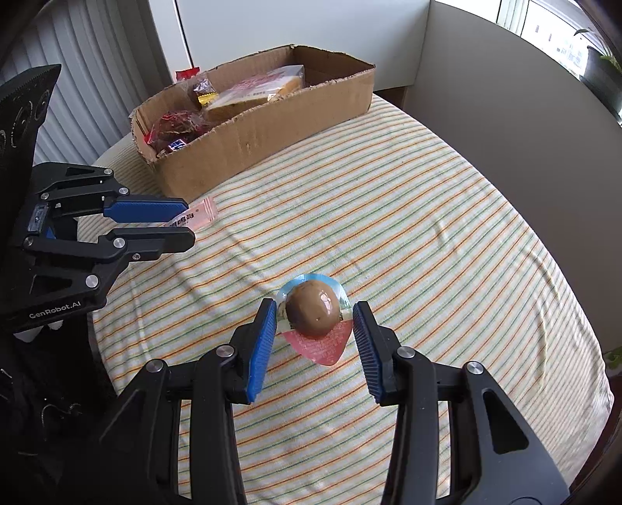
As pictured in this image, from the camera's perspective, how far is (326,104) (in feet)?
0.737

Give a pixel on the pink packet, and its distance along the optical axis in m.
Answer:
(200, 213), 0.164 m

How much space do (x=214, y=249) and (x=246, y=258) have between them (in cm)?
2.8

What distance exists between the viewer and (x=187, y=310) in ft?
0.502

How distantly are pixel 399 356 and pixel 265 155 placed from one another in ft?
0.699

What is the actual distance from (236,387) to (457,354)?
0.148m

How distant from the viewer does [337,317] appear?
0.117 metres

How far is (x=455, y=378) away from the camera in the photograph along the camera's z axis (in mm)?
63

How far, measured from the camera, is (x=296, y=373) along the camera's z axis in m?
0.134

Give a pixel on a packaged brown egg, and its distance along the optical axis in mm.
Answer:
(313, 308), 114 mm

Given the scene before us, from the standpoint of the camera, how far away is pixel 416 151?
234 millimetres

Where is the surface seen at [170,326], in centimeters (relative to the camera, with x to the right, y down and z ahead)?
(-10.4, 6.0, 14.6)

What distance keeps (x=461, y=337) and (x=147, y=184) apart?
13.15 inches

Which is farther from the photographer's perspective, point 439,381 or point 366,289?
point 366,289

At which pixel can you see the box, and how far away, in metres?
(271, 131), 0.210 metres

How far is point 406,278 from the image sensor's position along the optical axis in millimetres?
165

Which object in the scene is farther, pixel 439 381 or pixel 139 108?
pixel 139 108

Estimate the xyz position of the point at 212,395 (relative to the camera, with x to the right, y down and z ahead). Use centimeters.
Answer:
(-2.9, 4.3, 5.4)

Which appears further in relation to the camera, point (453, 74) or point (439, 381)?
point (453, 74)

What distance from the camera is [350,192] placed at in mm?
204
